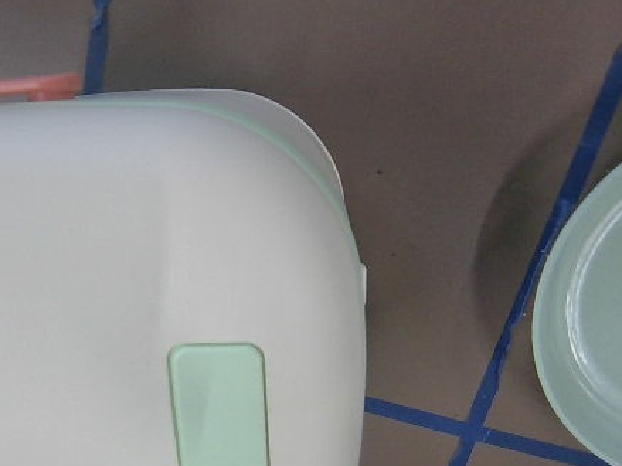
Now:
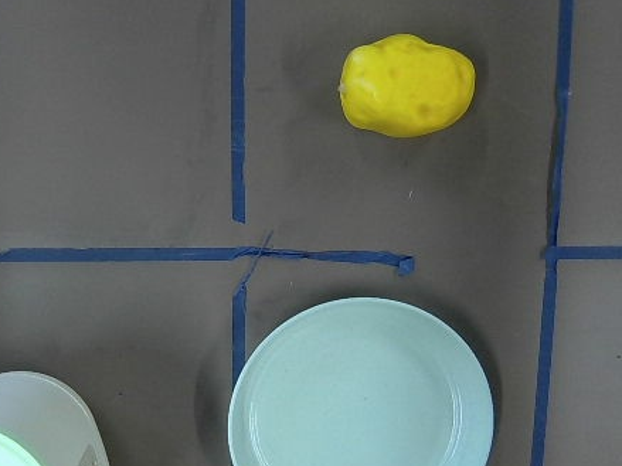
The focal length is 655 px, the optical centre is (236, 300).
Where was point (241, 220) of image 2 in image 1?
out of view
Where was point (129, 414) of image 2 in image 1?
[382, 207]
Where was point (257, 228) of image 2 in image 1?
out of view
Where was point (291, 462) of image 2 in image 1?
[609, 337]
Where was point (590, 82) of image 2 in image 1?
out of view
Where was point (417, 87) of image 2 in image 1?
out of view
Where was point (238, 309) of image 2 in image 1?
[617, 77]
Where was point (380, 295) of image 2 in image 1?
out of view
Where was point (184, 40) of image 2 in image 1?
out of view
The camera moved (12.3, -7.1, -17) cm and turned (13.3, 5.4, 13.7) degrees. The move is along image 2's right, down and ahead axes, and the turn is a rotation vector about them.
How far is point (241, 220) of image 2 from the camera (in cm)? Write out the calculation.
In image 1: out of view, so can't triangulate
Estimated depth ≈ 49.3 cm
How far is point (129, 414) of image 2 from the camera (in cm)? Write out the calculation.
In image 1: (382, 207)
Lens distortion: small
Without the rotation = (382, 207) rotated by (-13.3, -5.4, -13.7) degrees = (310, 335)
Disparity in x = 310 − 129 = 181 px
Pixels from centre = 310 − 236 = 74 px
Depth = (focal length × move right − pixels from centre × move ahead) ÷ disparity = (655 × 12.3 − 74 × (-17)) ÷ 181 = (8056.5 − (-1258)) ÷ 181 = 9314.5 ÷ 181 = 51.5 cm
